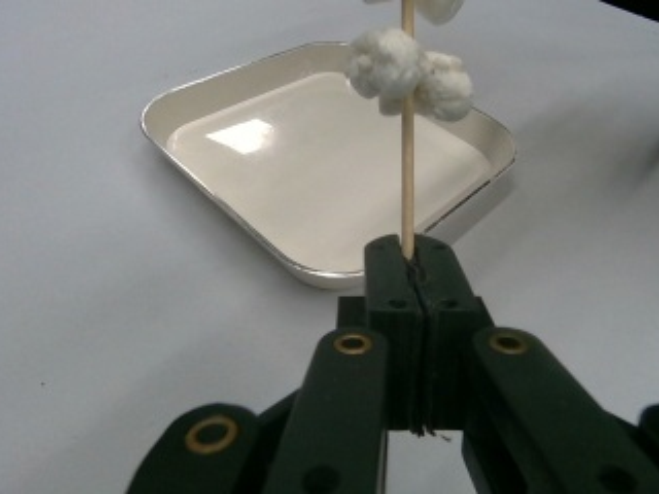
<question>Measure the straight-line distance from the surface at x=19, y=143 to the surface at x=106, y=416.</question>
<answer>15.7 cm.</answer>
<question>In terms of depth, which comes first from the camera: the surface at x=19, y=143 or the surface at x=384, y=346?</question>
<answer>The surface at x=384, y=346.</answer>
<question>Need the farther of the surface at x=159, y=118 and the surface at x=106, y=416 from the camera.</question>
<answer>The surface at x=159, y=118.</answer>
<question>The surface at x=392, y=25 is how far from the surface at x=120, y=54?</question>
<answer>20.3 cm.</answer>
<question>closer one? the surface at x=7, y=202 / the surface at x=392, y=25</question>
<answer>The surface at x=7, y=202.</answer>
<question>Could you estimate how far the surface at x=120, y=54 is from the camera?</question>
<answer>29.1 cm.</answer>
